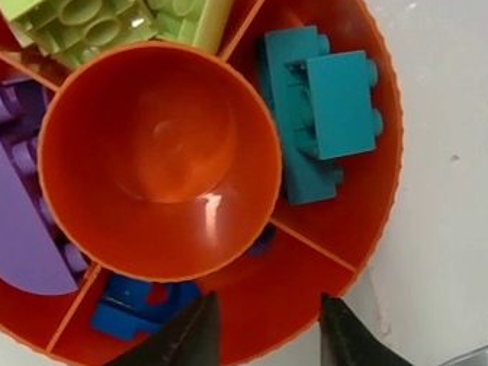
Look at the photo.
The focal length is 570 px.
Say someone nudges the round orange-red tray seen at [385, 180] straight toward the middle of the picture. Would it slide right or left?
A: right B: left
B
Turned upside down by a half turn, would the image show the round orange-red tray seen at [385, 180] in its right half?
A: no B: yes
A
